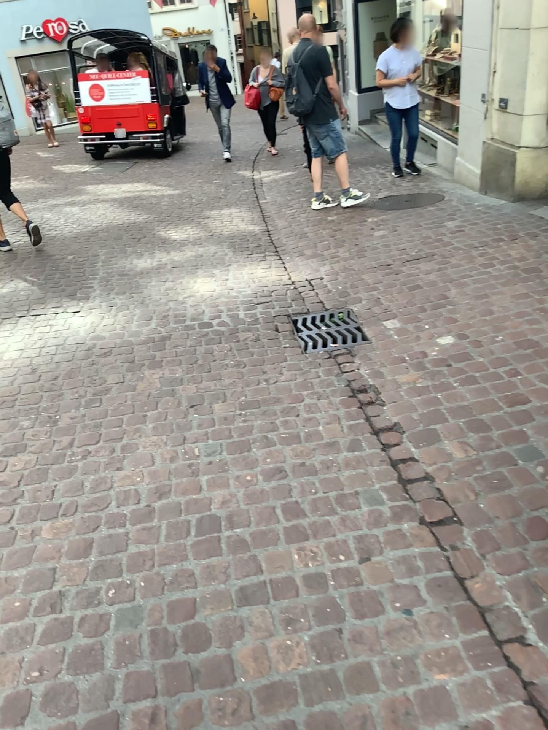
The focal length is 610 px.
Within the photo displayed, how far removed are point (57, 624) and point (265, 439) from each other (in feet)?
3.47

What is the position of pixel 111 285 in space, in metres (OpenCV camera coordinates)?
(-1.14, -0.51, 4.30)

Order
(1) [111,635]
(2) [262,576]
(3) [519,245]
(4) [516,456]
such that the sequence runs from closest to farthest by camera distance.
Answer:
1. (1) [111,635]
2. (2) [262,576]
3. (4) [516,456]
4. (3) [519,245]

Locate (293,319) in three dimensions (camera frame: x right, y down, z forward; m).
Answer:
(0.13, -0.22, 3.60)

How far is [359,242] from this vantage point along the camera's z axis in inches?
186

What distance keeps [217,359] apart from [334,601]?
1656mm

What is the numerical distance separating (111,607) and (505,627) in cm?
111

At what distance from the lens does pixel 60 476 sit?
2.34 meters

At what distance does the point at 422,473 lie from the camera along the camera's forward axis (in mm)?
2232

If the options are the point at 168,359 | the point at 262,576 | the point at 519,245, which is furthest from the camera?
the point at 519,245

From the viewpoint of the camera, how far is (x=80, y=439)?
2564 mm

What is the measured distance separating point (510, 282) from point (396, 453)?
5.84 feet

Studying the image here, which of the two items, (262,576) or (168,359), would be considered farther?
(168,359)

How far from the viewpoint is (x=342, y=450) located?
240cm

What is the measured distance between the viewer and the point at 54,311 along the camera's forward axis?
3928 millimetres

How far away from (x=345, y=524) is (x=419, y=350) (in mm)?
1294

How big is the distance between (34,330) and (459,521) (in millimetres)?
2719

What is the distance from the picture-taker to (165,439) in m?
2.54

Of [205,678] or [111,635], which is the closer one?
[205,678]

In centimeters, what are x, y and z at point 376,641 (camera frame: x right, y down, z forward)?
(28, 77, 163)

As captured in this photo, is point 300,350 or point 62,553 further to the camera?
point 300,350

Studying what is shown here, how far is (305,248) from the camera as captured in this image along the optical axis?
4.76m

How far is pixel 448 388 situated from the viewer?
8.91 feet
